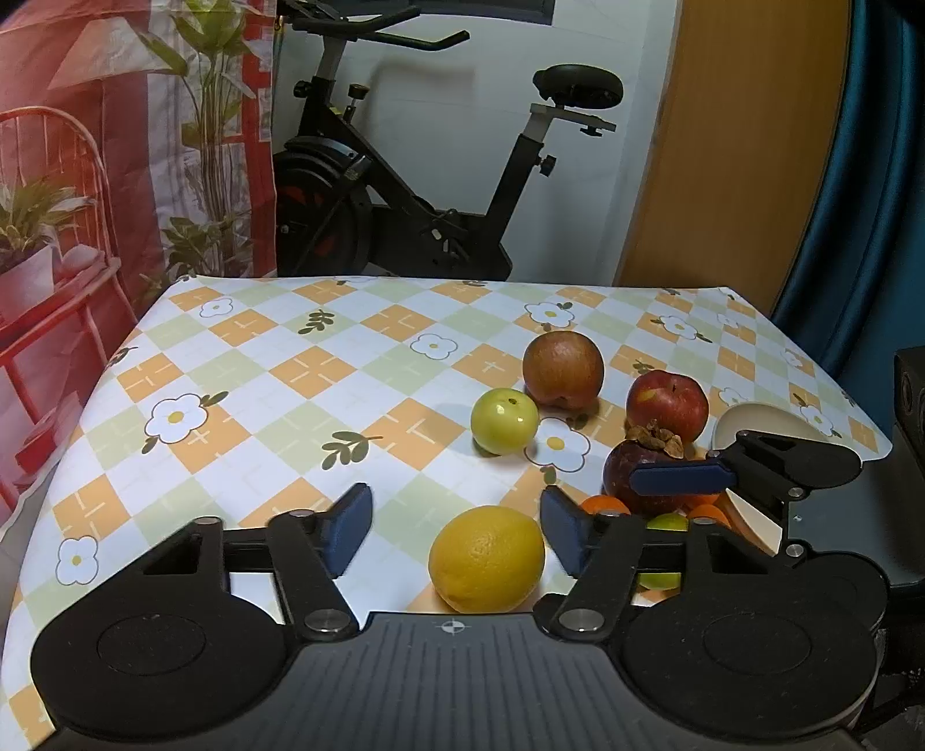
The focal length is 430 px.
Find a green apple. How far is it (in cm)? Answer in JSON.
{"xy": [504, 420], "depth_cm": 27.6}
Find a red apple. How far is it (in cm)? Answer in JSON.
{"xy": [666, 406], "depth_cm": 28.3}
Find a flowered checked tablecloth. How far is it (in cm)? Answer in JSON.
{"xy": [289, 370], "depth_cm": 34.2}
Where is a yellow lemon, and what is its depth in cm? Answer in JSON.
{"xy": [487, 559], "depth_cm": 18.3}
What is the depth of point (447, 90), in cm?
104.7
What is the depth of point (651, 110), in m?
0.877
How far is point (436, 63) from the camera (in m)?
1.000
